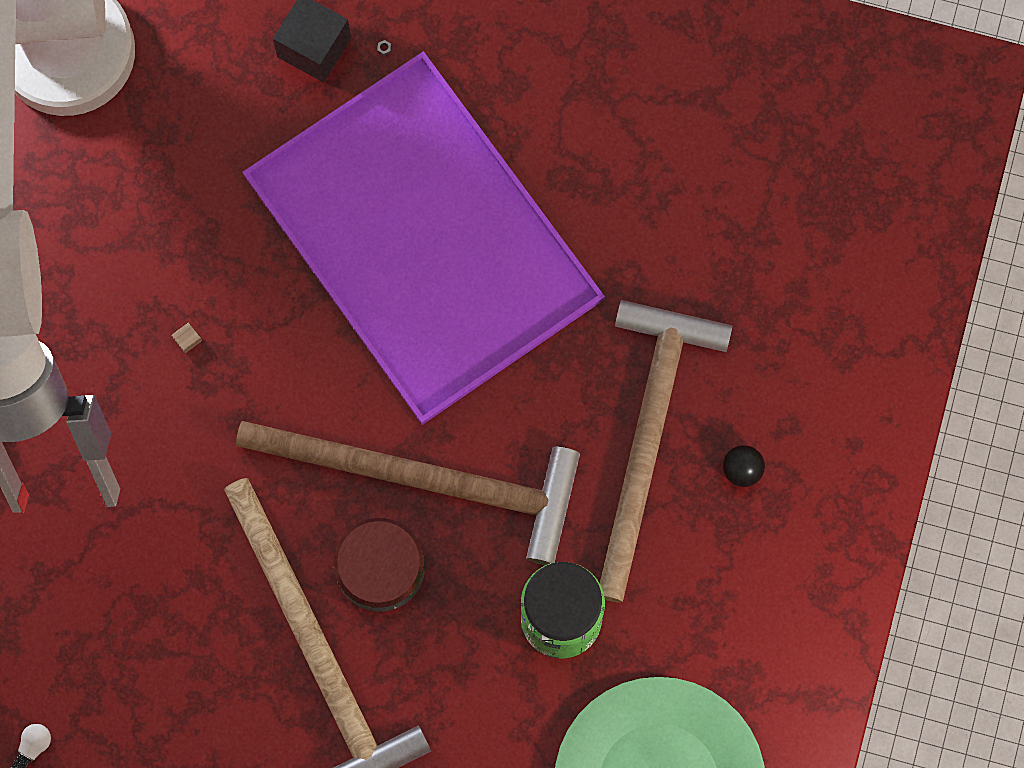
Teleop here, how wide is the jar seen at column 562, row 609 so I can set the jaws in m?
=> 0.07
How much length does the tray seen at column 423, row 237 have in m?
=> 0.31
the tray seen at column 423, row 237, width
[m]
=> 0.22
